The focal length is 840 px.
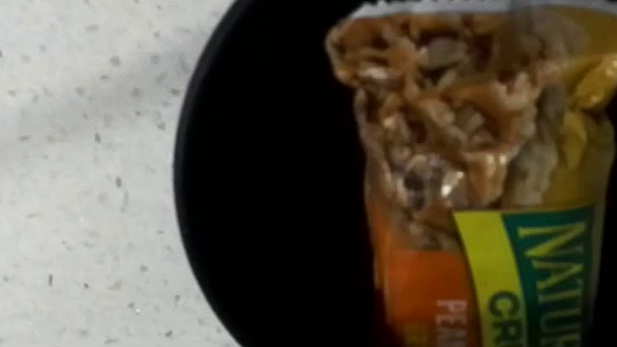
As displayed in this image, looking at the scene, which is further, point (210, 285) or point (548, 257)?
point (210, 285)

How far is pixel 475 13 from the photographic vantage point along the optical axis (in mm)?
140

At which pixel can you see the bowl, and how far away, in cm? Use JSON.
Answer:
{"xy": [273, 171], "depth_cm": 19.1}

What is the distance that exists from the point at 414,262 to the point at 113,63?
12.3 centimetres

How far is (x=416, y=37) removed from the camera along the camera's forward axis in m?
0.141

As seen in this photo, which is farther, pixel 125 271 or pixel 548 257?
pixel 125 271

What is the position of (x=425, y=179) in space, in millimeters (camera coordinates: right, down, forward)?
(20, 1, 140)

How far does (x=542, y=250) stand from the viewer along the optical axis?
0.460ft

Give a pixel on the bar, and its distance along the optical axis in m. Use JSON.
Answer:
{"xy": [468, 147], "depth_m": 0.138}

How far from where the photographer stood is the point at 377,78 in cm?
13.9

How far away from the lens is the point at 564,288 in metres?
0.142

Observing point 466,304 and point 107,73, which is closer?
point 466,304

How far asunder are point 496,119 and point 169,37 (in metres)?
0.117

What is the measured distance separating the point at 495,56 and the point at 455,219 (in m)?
0.028

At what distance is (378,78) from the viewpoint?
0.457 ft

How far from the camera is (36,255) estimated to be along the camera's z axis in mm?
253

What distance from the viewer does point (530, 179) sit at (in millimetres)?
139

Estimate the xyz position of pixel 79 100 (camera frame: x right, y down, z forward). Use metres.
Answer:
(-0.063, -0.020, 0.236)

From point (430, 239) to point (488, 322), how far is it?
18 millimetres
